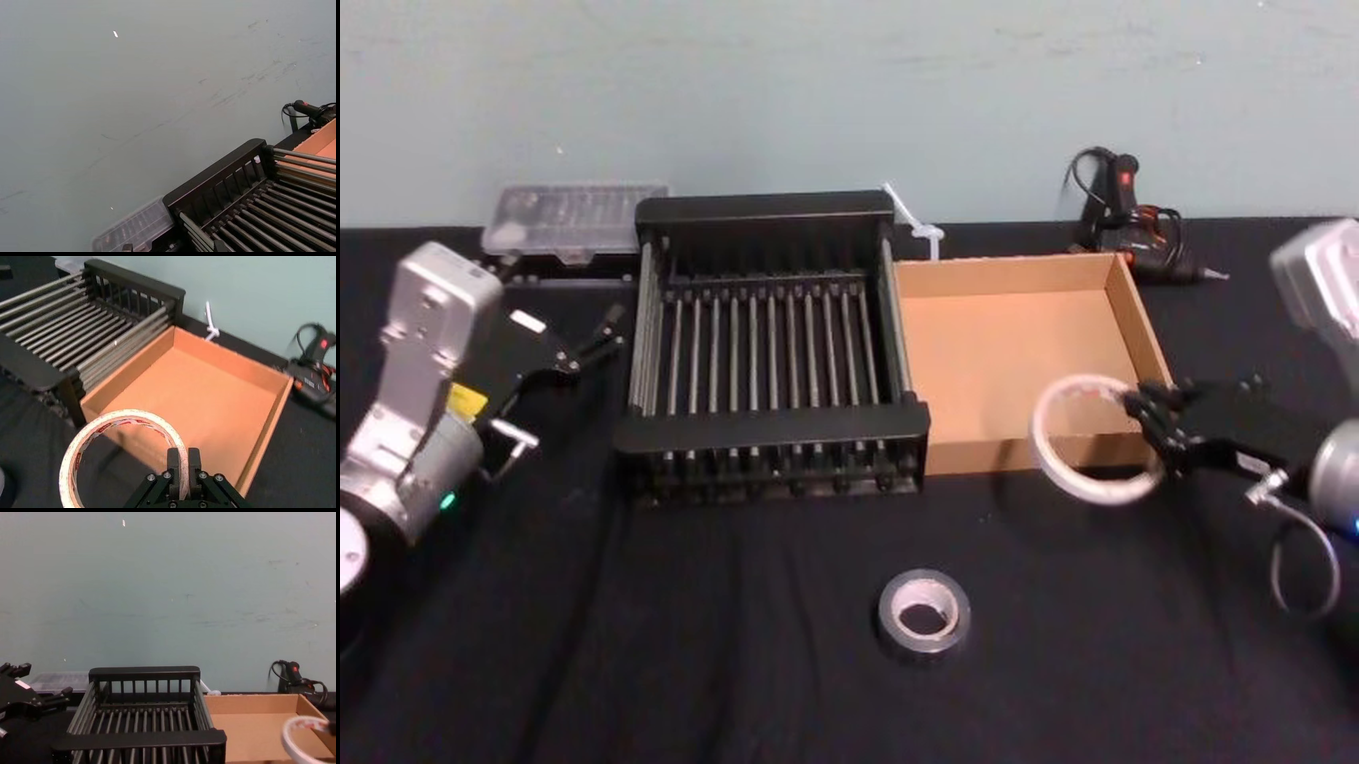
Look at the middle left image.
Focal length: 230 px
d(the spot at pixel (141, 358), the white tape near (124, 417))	15.6 centimetres
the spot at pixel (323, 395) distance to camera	30.2 centimetres
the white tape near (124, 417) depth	19.3 centimetres
